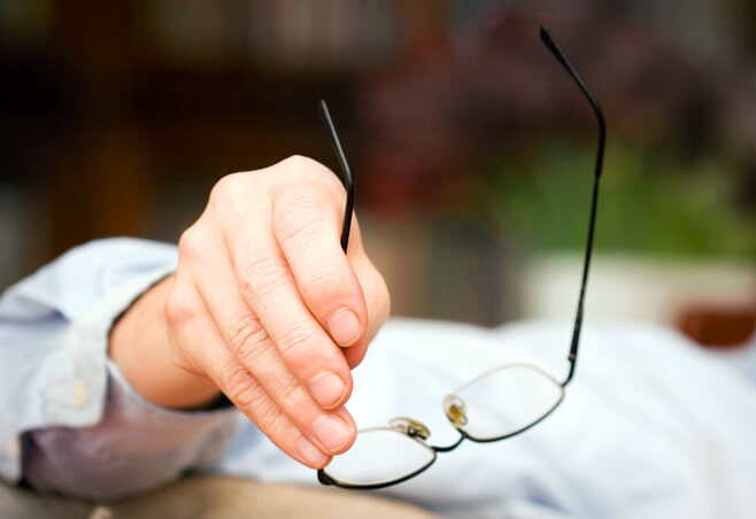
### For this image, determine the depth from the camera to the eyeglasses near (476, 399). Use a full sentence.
Seen from the camera, the eyeglasses near (476, 399) lie at a depth of 39 cm.

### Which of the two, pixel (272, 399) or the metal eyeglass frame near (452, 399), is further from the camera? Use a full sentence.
Between pixel (272, 399) and the metal eyeglass frame near (452, 399), the greater distance from the camera belongs to the metal eyeglass frame near (452, 399).

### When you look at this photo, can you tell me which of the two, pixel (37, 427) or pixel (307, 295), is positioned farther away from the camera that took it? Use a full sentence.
As for pixel (37, 427) and pixel (307, 295), the farther away is pixel (37, 427).

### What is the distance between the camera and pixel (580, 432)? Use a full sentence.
The distance between the lens and pixel (580, 432) is 48 cm.

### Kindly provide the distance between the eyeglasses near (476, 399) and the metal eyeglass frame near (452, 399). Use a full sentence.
Between the eyeglasses near (476, 399) and the metal eyeglass frame near (452, 399), the distance is 2 cm.

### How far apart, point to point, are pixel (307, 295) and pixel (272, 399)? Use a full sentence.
distance from pixel (307, 295) to pixel (272, 399) is roughly 4 cm

